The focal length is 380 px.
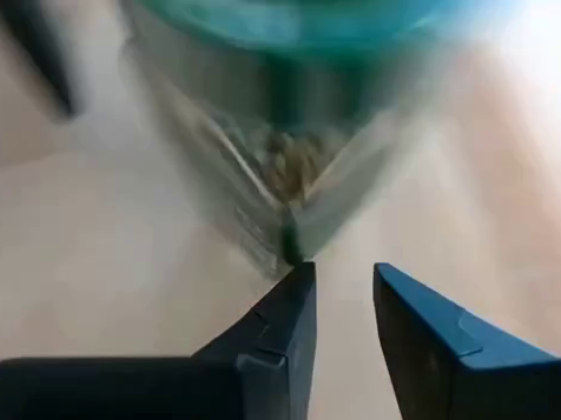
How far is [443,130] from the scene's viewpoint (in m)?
0.152

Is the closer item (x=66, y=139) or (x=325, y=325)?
(x=325, y=325)

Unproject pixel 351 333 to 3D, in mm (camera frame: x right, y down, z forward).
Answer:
(25, 43, 130)

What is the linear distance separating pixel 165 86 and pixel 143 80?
0.011 metres

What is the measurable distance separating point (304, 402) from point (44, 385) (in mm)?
55

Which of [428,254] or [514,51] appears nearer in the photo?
[428,254]

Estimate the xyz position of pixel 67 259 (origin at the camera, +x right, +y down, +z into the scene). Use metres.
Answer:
(-0.074, 0.017, 0.139)

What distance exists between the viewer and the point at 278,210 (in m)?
0.141

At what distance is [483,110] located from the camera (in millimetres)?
155

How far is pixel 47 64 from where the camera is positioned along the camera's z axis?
0.090 m

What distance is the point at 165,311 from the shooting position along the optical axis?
13.3 centimetres

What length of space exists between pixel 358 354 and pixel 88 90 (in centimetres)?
14.5

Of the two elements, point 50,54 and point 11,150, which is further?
point 11,150

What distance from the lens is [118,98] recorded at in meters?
0.157

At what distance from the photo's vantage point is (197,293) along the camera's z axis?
13.5 centimetres

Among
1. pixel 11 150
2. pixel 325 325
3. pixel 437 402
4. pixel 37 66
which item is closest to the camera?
pixel 437 402

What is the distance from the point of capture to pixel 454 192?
144mm

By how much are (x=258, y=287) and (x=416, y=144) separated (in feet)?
0.275

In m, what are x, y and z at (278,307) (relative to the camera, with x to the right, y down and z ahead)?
(0.000, 0.019, 0.076)

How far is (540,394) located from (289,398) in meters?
0.036

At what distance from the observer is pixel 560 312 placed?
0.428 feet

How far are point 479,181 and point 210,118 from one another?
0.354ft

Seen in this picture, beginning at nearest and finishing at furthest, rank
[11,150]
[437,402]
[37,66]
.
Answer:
[437,402] → [37,66] → [11,150]
